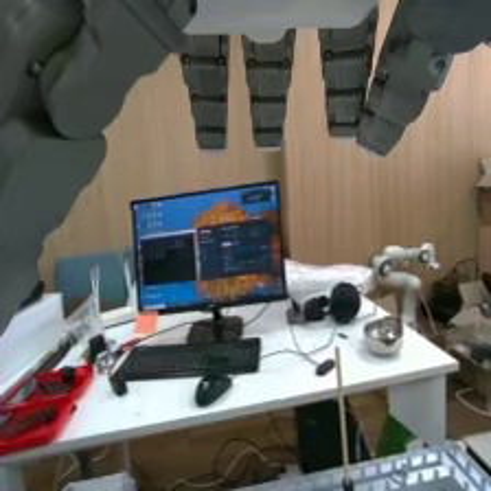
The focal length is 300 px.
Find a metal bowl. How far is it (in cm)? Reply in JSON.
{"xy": [382, 336], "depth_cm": 85.4}
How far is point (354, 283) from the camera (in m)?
1.184
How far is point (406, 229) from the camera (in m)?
2.918
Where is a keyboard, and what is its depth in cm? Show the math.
Location: (242, 356)
Edge pixels: (123, 365), (259, 355)
Size in the image = √((259 - 123)² + (365 - 355)²) = 136 px
Physical size ≈ 42.9 cm
Distance = focal length · physical size / size in the image = 300 · 42.9 / 136 = 94.6 cm
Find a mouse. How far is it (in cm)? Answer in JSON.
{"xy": [211, 389], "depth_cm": 75.9}
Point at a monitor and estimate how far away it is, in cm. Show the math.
Location: (213, 248)
Edge pixels: (137, 257), (281, 248)
Size in the image = √((281 - 137)² + (257 - 248)²) = 144 px
Physical size ≈ 53.3 cm
Distance = focal length · physical size / size in the image = 300 · 53.3 / 144 = 111.0 cm
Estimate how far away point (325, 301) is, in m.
1.149
